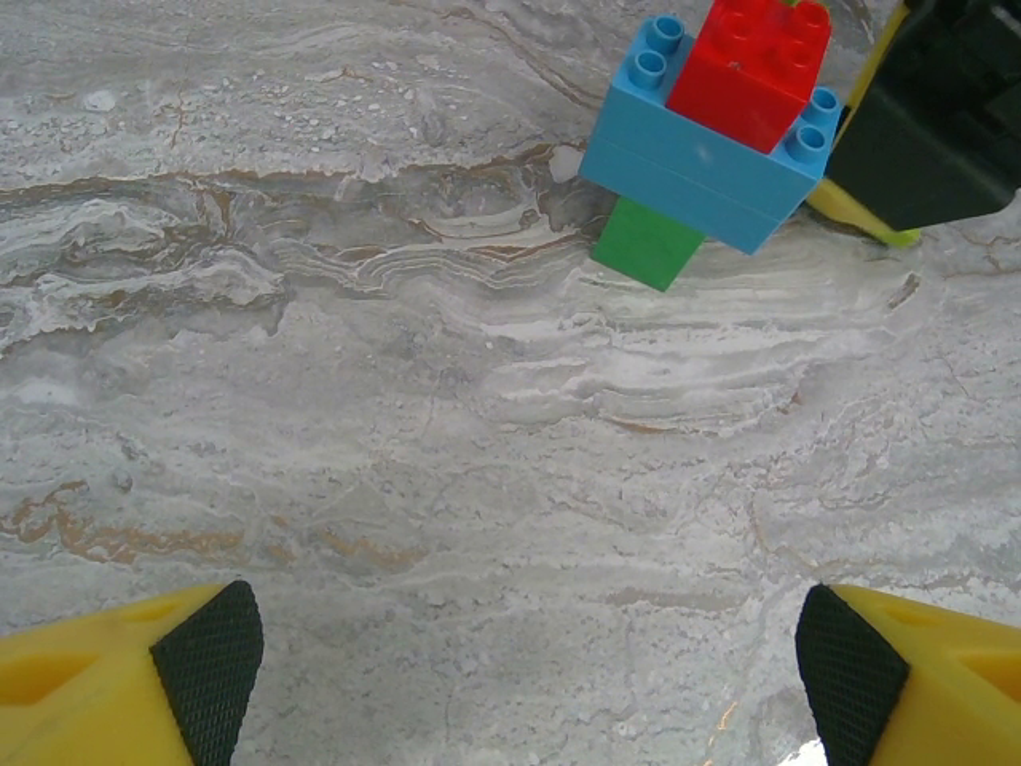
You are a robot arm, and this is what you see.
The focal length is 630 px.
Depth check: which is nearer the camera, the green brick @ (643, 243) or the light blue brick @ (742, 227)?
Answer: The light blue brick.
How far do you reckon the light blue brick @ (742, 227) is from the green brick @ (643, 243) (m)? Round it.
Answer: Approx. 0.04 meters.
